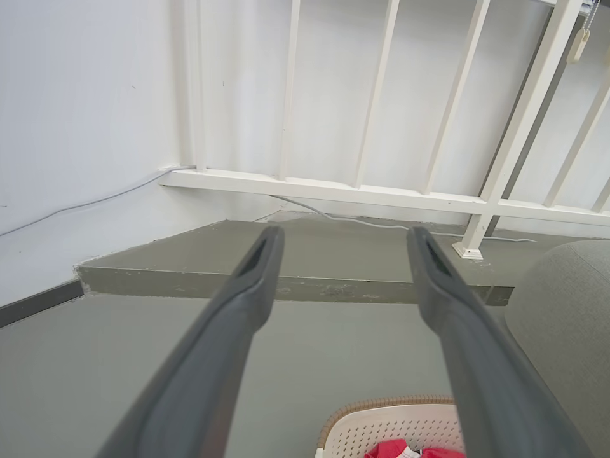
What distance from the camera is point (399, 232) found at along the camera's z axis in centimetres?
94.9

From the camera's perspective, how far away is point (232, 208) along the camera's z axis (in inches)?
35.69

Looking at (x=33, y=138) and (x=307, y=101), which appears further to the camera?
(x=307, y=101)

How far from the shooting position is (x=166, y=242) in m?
0.785

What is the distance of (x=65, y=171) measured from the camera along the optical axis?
576 millimetres

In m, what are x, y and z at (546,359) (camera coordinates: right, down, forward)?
(0.418, 0.229, 0.500)

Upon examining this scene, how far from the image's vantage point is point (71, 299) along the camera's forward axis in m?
0.690

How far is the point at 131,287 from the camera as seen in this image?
710mm

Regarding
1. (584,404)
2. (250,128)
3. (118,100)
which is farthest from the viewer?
(250,128)

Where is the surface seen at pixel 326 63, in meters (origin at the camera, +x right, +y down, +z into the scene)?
(0.057, -0.449, 0.826)

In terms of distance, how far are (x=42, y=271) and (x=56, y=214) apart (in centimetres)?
12.5

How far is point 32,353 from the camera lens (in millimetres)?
579

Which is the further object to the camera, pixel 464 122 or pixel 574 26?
pixel 464 122

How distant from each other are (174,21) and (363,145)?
44.8 cm

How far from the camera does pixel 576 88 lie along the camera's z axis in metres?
0.799

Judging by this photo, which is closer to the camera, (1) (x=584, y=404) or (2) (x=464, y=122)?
(1) (x=584, y=404)

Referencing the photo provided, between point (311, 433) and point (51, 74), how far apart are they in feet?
2.308

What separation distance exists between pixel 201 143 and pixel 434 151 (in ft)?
1.787

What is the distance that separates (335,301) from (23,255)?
2.039 ft

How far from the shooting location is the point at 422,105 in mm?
886

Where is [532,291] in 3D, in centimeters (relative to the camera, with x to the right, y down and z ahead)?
(43.2, 11.9, 55.1)

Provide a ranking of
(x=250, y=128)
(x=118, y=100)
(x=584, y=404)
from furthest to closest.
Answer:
1. (x=250, y=128)
2. (x=118, y=100)
3. (x=584, y=404)

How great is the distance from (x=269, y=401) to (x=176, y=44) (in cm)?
67.9
